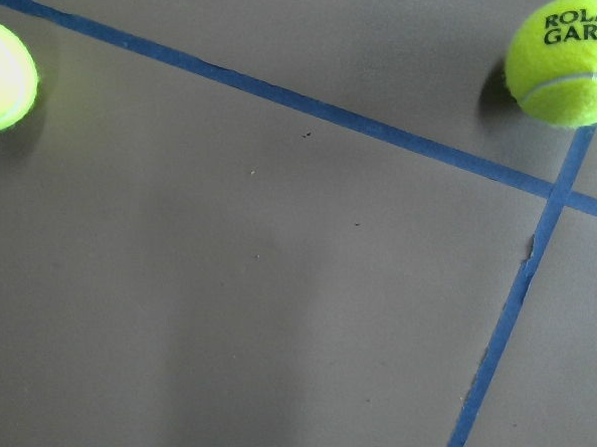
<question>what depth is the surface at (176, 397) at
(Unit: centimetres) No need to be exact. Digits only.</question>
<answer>31</answer>
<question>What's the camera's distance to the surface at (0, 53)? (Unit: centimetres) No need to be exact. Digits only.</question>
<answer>26</answer>
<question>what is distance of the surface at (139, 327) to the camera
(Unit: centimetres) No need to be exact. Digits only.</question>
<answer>31</answer>
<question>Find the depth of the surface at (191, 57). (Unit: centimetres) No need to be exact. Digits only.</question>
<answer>30</answer>
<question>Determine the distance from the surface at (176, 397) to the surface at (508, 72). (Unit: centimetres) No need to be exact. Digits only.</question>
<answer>29</answer>
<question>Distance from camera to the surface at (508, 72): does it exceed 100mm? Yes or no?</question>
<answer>yes</answer>
